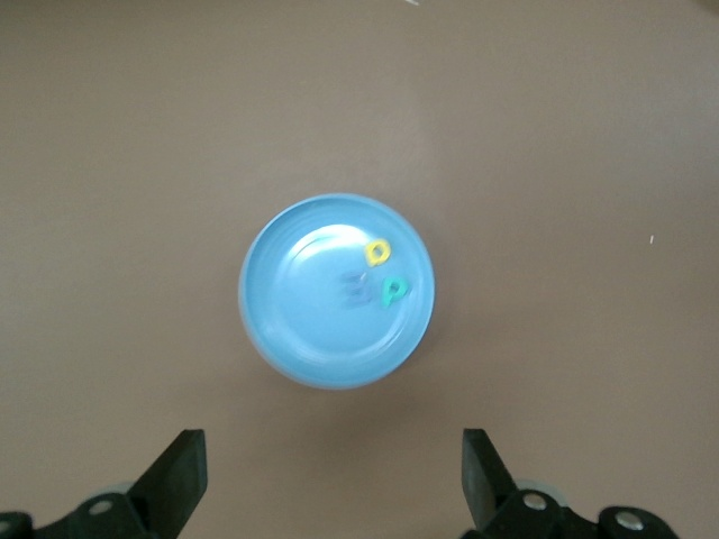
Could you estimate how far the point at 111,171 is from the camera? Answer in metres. 0.452 meters.
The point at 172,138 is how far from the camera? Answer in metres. 0.453 meters.
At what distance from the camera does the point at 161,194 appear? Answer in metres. 0.455 meters.
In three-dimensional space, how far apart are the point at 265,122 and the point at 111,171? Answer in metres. 0.169 meters.
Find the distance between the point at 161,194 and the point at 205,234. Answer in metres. 0.061 meters.
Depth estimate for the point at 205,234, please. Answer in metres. 0.458 meters.
